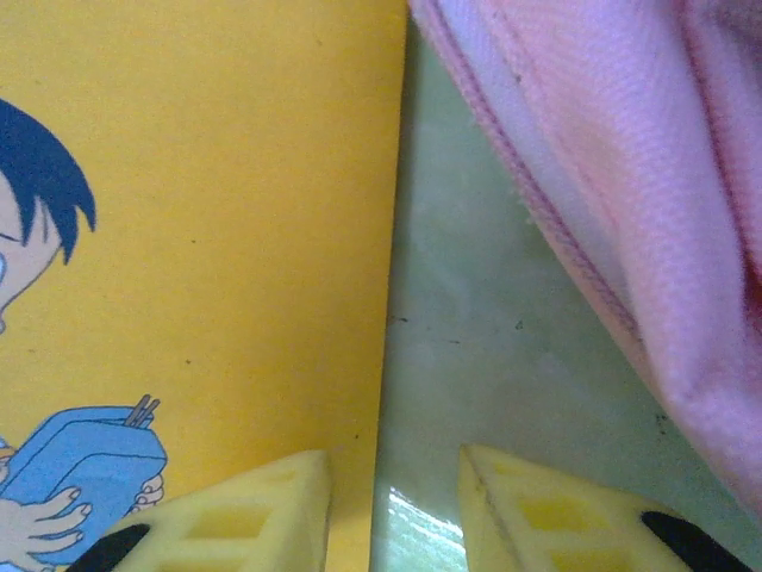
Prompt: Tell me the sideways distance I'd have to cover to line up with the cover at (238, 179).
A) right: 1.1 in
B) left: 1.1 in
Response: B

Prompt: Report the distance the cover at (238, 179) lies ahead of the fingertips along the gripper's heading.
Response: 0.6 in

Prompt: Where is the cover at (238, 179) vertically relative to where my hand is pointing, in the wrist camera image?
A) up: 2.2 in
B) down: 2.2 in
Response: A

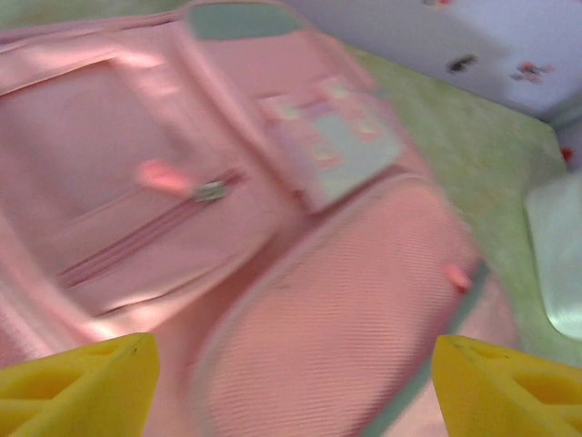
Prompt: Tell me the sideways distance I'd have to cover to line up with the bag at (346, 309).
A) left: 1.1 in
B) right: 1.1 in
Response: B

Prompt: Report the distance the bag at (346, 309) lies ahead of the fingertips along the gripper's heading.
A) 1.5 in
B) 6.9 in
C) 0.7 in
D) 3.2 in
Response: D

